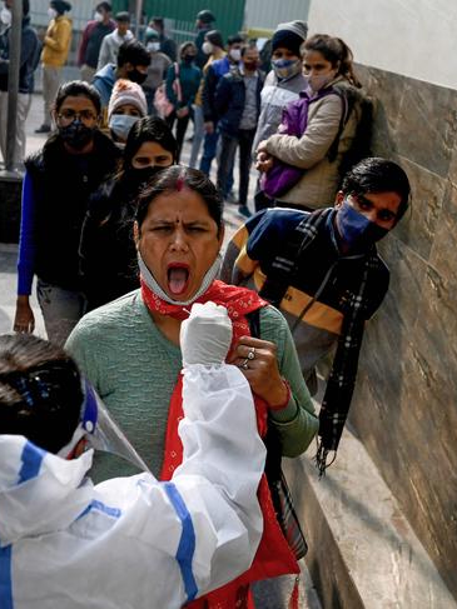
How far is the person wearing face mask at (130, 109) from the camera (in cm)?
548.4
